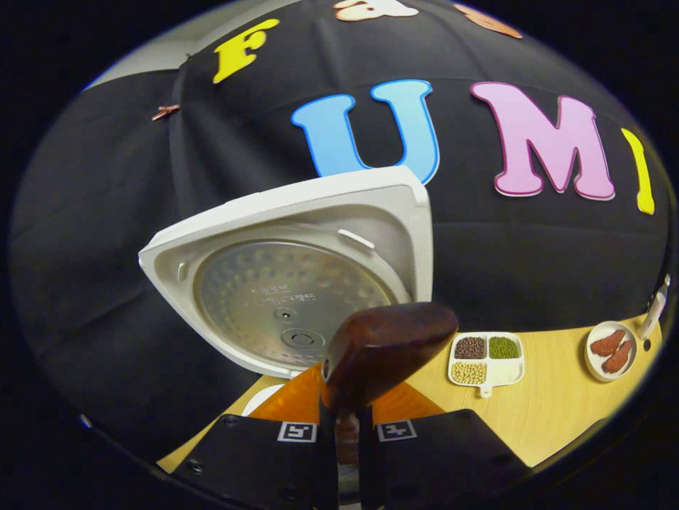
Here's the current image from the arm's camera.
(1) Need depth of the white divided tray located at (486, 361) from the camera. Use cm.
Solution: 32.4
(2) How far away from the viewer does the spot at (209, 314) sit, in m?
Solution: 0.195
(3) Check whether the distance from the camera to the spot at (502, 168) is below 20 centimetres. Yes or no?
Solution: no
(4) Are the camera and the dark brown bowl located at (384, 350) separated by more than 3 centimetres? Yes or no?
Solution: yes
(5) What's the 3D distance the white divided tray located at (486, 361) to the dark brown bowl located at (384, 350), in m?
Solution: 0.435
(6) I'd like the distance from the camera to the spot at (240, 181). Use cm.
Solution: 53.9
